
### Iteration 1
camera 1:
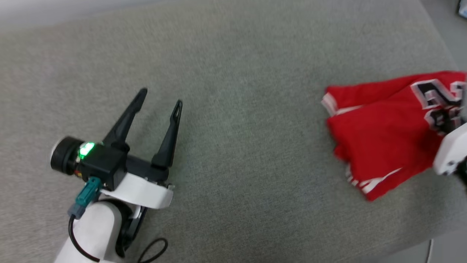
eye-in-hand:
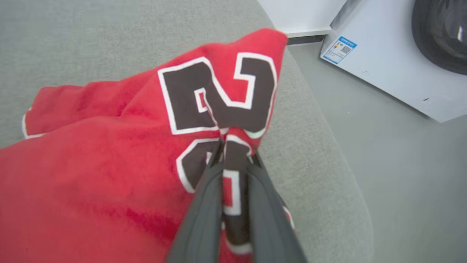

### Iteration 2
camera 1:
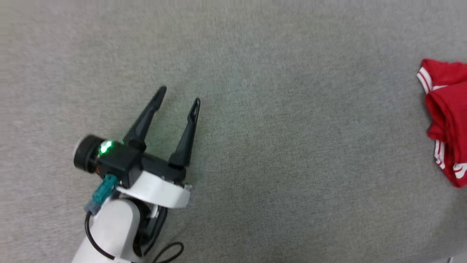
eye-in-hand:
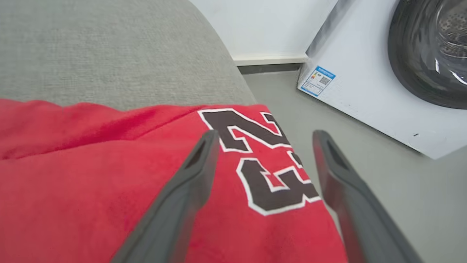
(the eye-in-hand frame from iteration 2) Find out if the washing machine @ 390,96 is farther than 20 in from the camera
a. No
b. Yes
b. Yes
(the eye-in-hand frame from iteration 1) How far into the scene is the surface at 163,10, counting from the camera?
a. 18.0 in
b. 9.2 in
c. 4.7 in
b. 9.2 in
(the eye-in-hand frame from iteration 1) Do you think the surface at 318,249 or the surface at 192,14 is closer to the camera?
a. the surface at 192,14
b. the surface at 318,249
b. the surface at 318,249
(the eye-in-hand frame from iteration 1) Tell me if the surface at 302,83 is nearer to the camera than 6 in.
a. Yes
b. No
b. No
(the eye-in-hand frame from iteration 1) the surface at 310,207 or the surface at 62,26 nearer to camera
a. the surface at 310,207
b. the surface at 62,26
a. the surface at 310,207
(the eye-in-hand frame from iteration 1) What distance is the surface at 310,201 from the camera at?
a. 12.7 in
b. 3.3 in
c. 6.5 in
c. 6.5 in
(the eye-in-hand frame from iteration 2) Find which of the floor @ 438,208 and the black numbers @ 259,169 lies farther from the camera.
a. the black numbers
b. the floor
b. the floor
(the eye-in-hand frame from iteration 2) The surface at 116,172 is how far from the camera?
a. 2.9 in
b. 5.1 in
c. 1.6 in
b. 5.1 in
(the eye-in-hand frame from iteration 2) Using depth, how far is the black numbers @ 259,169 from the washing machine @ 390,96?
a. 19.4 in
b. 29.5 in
b. 29.5 in
